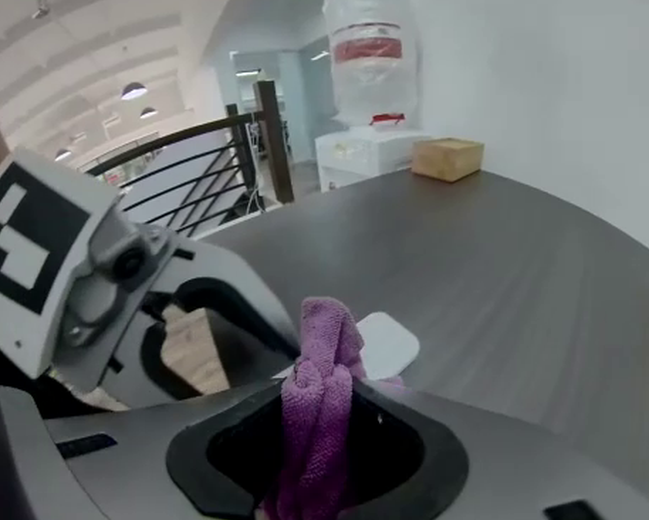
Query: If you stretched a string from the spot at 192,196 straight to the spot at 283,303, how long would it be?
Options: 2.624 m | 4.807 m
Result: 2.624 m
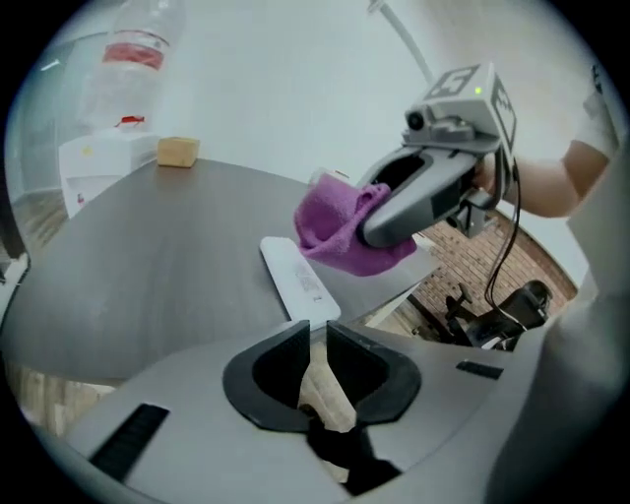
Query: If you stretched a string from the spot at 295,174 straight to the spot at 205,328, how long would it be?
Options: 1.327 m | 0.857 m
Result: 0.857 m
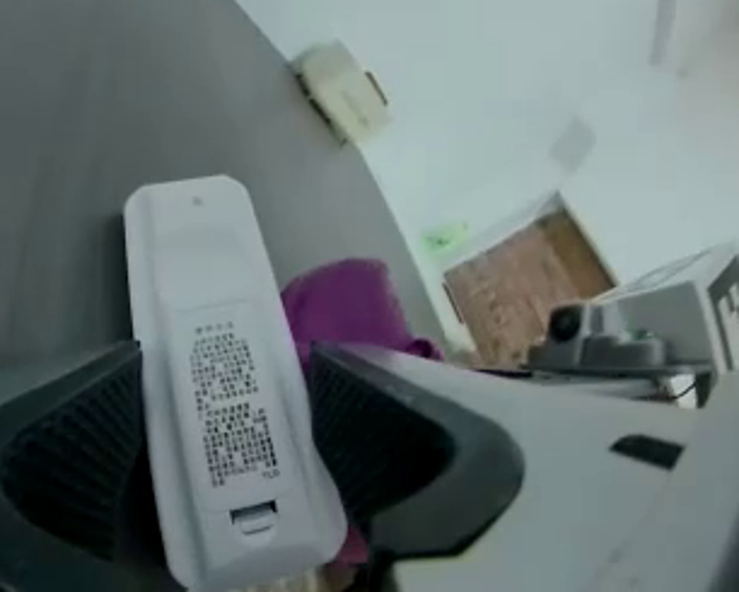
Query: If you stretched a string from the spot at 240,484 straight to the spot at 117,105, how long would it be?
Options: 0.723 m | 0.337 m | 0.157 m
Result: 0.157 m
